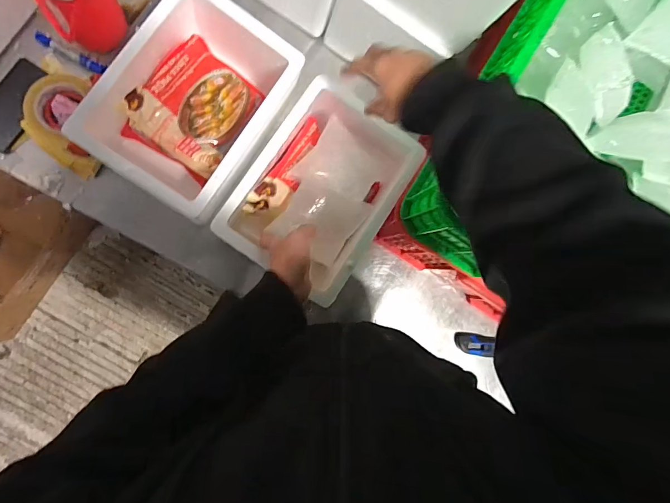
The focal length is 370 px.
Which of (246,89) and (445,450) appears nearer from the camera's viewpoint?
(445,450)

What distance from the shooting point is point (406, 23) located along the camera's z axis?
0.600 m

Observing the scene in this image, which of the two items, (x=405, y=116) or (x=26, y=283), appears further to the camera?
(x=26, y=283)

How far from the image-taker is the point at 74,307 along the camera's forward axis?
4.362 ft

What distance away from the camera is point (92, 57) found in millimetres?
626

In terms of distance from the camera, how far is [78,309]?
1.329 m

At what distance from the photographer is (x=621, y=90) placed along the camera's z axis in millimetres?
577

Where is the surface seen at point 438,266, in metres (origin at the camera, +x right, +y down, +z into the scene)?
(0.189, 0.026, 0.717)

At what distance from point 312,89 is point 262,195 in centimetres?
18.3

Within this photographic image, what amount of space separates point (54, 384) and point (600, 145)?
5.668 feet

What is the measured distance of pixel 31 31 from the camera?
580mm

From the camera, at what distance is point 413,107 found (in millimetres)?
392

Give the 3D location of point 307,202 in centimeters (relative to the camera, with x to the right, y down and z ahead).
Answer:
(-4.6, -7.9, 57.6)

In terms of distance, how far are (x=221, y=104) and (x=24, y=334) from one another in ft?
4.277

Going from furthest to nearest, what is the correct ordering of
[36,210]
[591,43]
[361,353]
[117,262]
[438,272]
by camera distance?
1. [117,262]
2. [36,210]
3. [438,272]
4. [591,43]
5. [361,353]

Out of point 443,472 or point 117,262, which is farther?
point 117,262

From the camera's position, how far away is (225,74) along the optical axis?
590 mm

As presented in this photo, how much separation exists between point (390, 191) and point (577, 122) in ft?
0.932

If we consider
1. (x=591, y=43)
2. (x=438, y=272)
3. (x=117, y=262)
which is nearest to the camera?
(x=591, y=43)

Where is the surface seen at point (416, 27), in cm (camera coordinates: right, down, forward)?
(12.9, -36.3, 59.8)

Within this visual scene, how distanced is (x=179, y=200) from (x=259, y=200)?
0.132 m

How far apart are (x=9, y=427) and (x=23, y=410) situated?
61 mm

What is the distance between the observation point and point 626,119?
0.592m
